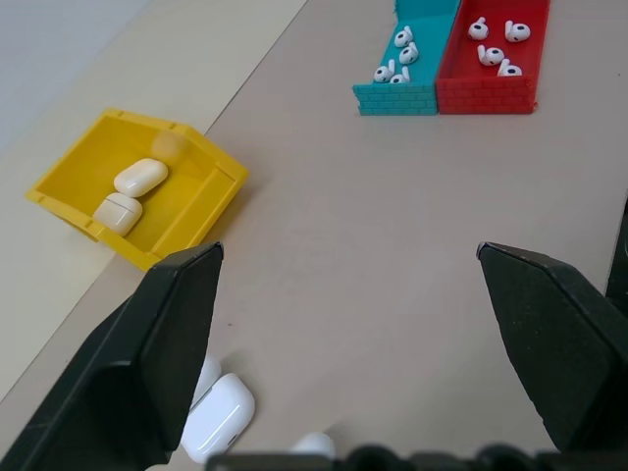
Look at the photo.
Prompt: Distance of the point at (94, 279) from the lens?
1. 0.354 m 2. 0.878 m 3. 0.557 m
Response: 1

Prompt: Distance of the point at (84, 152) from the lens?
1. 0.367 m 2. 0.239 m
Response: 1

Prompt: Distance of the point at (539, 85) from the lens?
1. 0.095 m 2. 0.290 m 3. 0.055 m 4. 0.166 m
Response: 2

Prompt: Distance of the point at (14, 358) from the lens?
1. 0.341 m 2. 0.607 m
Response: 1

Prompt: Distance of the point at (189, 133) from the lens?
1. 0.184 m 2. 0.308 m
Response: 2

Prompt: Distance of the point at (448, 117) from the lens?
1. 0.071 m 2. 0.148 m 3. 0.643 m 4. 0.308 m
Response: 4

